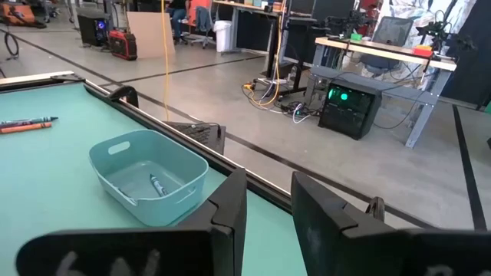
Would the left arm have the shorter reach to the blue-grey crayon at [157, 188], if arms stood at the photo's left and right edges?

yes

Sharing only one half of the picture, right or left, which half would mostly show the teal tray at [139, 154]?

left

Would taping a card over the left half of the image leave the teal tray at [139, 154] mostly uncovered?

no

